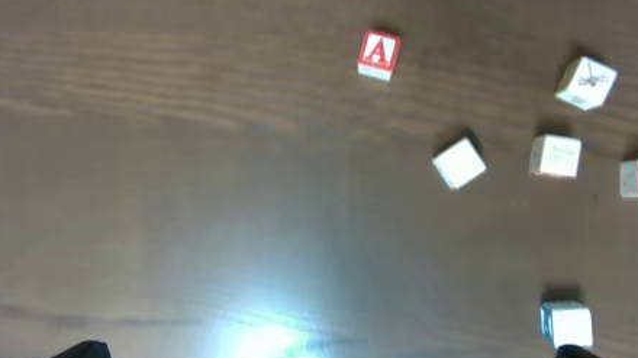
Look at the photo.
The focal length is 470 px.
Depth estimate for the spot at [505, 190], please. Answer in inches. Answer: 16.2 inches
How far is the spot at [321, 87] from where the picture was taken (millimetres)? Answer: 430 millimetres
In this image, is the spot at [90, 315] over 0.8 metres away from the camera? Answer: No
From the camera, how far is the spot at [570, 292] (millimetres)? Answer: 405 millimetres
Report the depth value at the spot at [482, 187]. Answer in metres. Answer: 0.415 metres
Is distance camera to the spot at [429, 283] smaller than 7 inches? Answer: No
